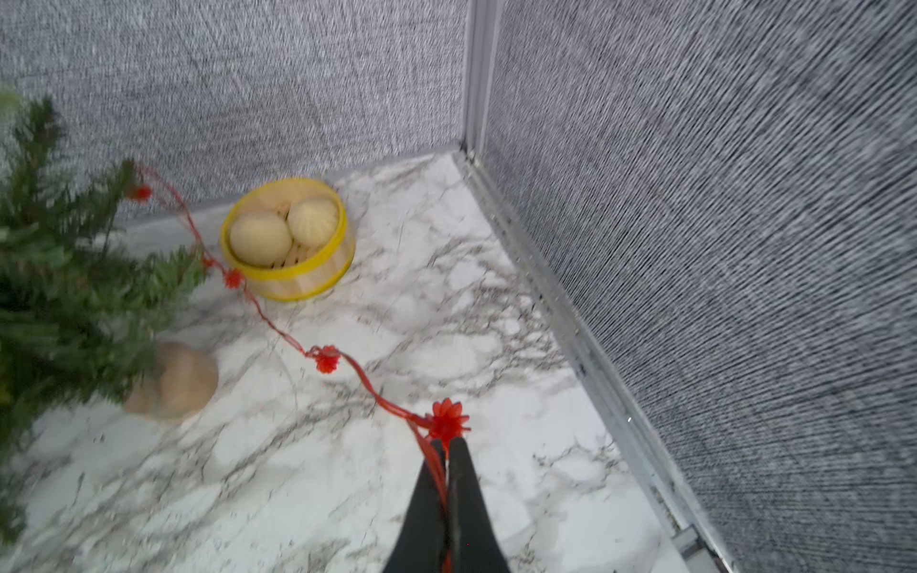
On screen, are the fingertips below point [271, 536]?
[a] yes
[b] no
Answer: b
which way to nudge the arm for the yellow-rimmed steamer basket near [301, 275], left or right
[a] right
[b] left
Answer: b
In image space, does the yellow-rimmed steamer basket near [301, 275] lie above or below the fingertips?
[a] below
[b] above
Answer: b
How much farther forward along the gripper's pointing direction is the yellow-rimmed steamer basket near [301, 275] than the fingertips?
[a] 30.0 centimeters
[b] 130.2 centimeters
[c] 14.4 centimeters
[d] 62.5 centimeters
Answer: a
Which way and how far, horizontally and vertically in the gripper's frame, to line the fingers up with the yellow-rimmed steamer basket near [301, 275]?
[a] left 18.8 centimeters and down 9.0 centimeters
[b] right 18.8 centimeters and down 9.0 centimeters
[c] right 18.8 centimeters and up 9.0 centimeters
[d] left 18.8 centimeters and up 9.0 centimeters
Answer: a
